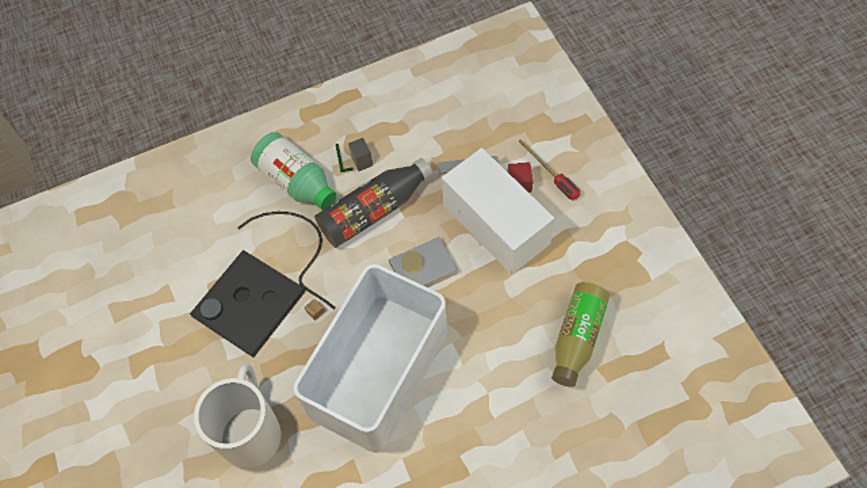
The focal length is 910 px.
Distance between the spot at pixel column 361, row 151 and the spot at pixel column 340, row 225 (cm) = 12.4 centimetres
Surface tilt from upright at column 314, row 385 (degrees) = 1°
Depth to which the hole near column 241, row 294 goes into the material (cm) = 1.1 centimetres
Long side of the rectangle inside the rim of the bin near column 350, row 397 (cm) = 17.8 centimetres
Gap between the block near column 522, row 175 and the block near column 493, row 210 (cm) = 1.0 centimetres
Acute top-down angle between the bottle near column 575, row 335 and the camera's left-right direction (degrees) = 69°
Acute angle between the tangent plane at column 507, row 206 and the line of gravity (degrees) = 90°
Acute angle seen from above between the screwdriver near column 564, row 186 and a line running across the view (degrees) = 52°
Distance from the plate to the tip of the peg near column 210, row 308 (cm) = 0.9 centimetres
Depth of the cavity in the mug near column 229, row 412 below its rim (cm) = 10.0 centimetres
